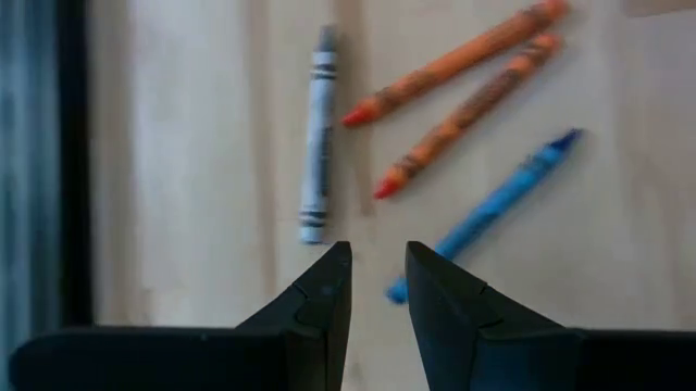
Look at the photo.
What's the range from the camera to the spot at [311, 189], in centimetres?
14.4
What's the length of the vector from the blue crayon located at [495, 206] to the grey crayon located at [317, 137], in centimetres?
7.4
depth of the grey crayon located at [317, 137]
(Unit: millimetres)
145
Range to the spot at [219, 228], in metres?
0.161
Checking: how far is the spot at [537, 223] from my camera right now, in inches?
5.2
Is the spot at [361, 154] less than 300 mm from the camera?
yes
